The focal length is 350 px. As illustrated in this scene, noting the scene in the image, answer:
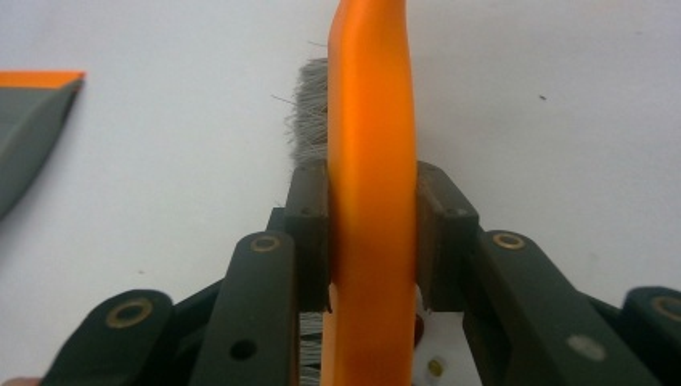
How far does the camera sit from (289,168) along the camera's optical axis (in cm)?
15.9

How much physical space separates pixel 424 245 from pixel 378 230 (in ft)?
0.037

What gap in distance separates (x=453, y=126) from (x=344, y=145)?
0.231 ft

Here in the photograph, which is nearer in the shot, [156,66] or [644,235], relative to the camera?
[644,235]

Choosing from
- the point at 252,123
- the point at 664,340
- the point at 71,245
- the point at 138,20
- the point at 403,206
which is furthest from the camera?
the point at 138,20

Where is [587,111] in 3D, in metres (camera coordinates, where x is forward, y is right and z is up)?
(0.122, 0.087, 0.029)

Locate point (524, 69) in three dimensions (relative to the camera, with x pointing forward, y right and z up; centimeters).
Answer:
(13.3, 7.1, 4.7)

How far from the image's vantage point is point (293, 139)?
0.162m

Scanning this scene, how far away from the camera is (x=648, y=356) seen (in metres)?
0.054

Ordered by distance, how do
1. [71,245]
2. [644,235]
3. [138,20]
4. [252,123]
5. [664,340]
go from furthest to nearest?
[138,20], [71,245], [252,123], [644,235], [664,340]

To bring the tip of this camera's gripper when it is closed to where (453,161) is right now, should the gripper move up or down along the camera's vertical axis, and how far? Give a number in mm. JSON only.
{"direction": "up", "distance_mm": 19}

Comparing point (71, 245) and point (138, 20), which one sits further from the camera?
point (138, 20)

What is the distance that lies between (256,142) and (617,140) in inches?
5.69

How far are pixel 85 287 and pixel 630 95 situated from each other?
261mm

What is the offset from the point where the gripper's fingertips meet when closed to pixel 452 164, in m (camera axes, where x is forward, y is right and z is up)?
(0.022, 0.034, 0.017)

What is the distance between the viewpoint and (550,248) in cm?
11.7

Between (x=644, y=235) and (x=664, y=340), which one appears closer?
(x=664, y=340)

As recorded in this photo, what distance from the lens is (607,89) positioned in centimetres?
12.2

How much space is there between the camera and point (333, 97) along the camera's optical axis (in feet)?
0.300

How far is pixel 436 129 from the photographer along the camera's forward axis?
14.0 centimetres

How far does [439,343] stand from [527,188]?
6.3 cm

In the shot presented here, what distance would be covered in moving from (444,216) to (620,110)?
0.093 meters

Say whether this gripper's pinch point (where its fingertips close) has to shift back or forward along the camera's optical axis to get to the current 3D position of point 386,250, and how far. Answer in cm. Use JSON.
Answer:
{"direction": "back", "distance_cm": 2.8}

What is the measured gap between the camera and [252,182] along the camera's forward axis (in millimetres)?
165

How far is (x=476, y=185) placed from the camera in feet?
0.425

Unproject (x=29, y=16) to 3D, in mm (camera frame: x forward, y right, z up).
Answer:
(274, -244, 138)

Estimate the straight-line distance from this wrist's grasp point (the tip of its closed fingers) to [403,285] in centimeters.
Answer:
3.3
